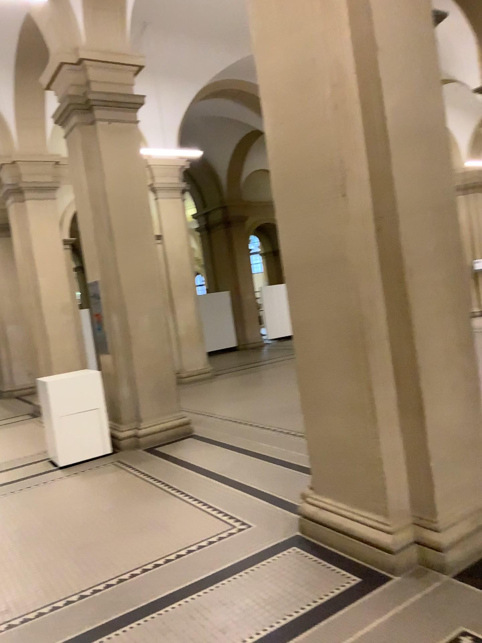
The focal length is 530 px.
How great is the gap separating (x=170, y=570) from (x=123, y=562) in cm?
39

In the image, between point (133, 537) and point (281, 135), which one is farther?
point (133, 537)

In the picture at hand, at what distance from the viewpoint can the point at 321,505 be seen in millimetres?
3354

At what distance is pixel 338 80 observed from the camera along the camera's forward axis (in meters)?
2.96

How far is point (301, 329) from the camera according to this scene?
3.42m

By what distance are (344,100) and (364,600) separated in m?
2.64

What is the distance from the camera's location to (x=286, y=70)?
3184 mm

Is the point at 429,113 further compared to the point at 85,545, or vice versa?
the point at 85,545

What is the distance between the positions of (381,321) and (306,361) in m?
0.62

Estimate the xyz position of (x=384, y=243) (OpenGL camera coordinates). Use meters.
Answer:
(0.79, 0.42, -2.97)

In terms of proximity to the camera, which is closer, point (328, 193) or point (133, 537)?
point (328, 193)

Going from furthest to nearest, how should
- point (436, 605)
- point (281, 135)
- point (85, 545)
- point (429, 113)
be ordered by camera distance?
1. point (85, 545)
2. point (281, 135)
3. point (429, 113)
4. point (436, 605)

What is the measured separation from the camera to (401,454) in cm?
300

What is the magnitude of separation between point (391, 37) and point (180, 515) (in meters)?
3.51

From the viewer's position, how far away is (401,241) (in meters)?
2.92

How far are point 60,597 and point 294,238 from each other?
100 inches

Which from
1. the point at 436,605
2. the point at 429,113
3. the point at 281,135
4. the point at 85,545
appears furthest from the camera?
the point at 85,545

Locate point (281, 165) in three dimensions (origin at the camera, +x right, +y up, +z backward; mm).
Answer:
(243, 952, -3309)

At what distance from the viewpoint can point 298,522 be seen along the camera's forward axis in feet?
12.0

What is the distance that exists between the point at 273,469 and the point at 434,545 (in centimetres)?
209

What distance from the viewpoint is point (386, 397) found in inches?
118

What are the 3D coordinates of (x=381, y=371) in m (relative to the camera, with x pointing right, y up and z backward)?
(0.78, -0.29, -3.00)

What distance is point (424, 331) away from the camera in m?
2.96
